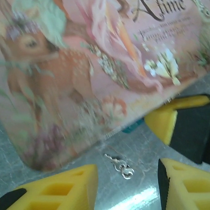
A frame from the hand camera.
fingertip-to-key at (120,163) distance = 13 cm
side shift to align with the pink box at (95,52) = left by 2 cm
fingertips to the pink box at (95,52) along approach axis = 5 cm
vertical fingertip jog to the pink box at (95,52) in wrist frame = up by 5 cm
